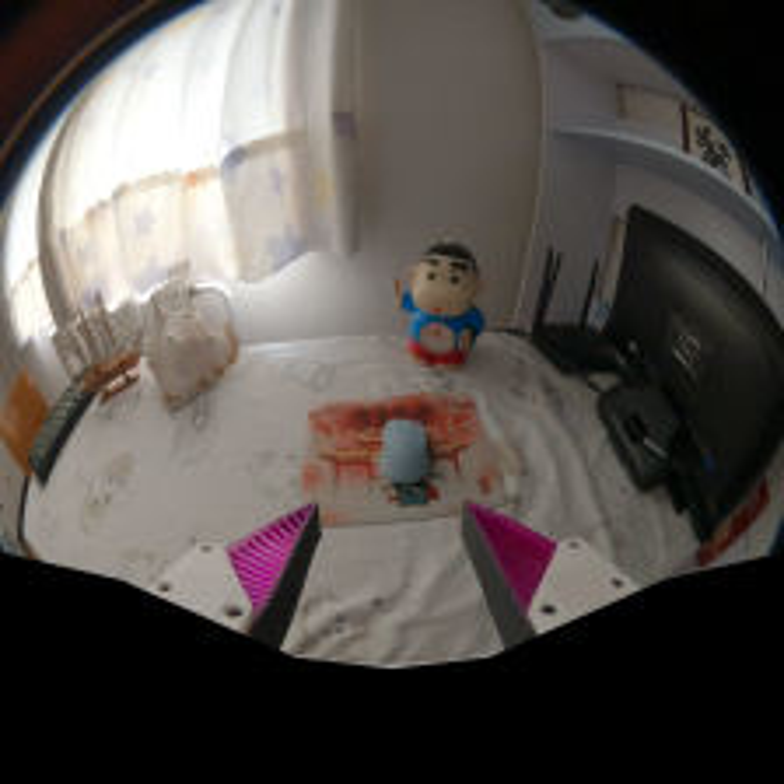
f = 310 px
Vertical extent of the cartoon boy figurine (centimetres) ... 20.7
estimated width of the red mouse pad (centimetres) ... 25.7
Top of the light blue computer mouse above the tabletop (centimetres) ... 4.0
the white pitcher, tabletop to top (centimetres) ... 13.8
